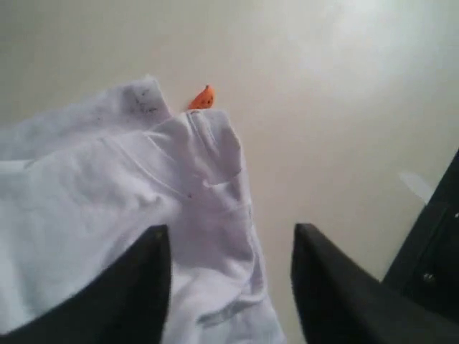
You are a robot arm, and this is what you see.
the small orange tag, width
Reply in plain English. Looks like 1.5 cm.
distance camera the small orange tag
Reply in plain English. It's about 29.2 cm away.
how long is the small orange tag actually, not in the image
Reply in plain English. It measures roughly 2.3 cm.
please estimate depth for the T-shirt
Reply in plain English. Depth: 23.6 cm.
